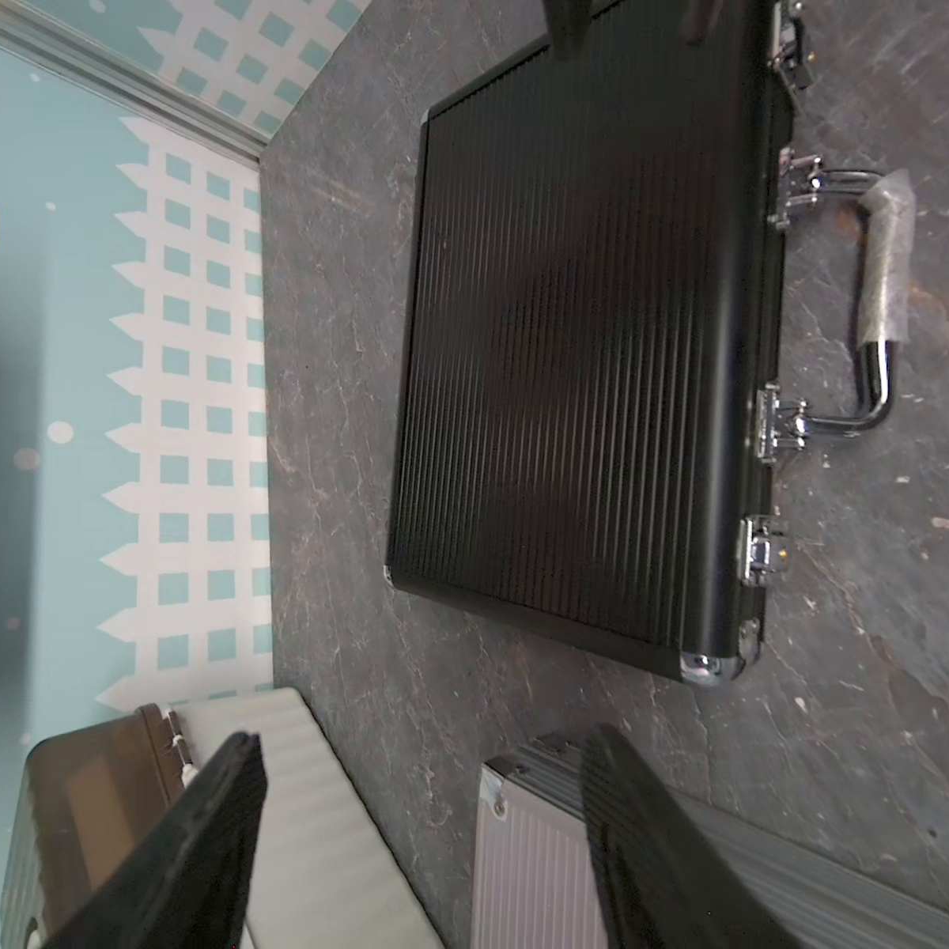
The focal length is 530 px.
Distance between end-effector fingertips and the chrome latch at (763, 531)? I estimate 7.1 inches.
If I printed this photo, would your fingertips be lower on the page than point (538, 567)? Yes.
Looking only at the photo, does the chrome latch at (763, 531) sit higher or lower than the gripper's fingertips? The chrome latch at (763, 531) is higher in the photo.
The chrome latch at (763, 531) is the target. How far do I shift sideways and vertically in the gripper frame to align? Shift 5.4 inches to the right and 1.3 inches down.
